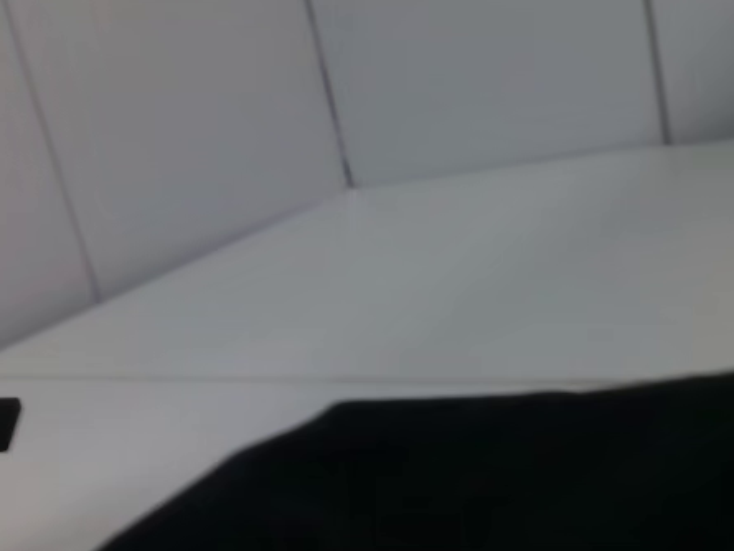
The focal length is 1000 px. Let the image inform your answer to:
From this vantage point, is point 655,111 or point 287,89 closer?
point 655,111

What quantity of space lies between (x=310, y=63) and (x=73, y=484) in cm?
81.0

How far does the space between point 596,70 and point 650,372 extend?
0.634 m

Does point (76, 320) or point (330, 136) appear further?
point (330, 136)

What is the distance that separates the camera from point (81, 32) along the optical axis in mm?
987

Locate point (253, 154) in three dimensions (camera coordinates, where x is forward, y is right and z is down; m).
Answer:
(1.163, -0.133, -0.142)

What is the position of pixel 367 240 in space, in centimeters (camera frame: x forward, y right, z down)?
(96.0, 0.0, -3.4)

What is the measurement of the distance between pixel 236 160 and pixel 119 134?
16.1cm

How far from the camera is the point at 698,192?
0.816 meters

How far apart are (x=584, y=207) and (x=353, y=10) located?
1.508 ft

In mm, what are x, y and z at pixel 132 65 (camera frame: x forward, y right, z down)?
(1033, -243, -218)

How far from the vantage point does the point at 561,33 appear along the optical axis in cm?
105.3

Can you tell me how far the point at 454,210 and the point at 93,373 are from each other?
41.7cm

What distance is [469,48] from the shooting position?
1.118 m

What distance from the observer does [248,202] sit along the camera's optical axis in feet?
3.806

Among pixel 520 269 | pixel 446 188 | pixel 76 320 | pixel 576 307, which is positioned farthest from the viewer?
pixel 446 188

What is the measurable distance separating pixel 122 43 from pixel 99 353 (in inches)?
15.33

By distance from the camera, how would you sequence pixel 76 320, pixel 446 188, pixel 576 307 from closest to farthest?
pixel 576 307 < pixel 76 320 < pixel 446 188

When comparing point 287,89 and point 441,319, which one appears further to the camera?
point 287,89

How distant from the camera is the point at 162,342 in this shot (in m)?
0.767

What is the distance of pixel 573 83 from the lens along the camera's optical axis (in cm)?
106.6

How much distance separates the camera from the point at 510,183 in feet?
3.473

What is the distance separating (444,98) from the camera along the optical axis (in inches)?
45.60
